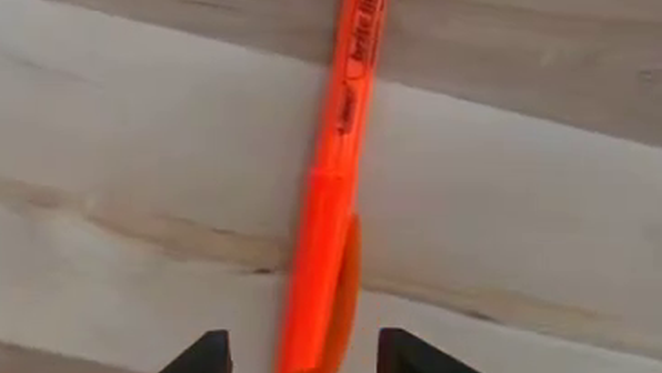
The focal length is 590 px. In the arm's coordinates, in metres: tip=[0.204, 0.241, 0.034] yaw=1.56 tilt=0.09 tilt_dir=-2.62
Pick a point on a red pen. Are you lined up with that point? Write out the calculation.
Red pen: pixel (328, 179)
Where the gripper would land: (305, 282)
Gap right in the picture ≈ 0.005 m
Gap up in the picture ≈ 0.026 m
Picture right, in the arm's axes = (cos(yaw), sin(yaw)) = (cos(1.56), sin(1.56)) = (0.011, 1.000)
Picture up, in the arm's axes = (-sin(yaw), cos(yaw)) = (-1.000, 0.011)
Move = gap right × picture right + gap up × picture up = 0.005 × (0.011, 1.000) + 0.026 × (-1.000, 0.011) = (-0.026, 0.005) m
New position = tip + move = (0.204, 0.241) + (-0.026, 0.005) = (0.178, 0.246) m
Length of the move = √((-0.026)² + 0.005²) = 0.026 m
Lined up (within 0.02 m)? 0.026 ≥ 0.02, so no
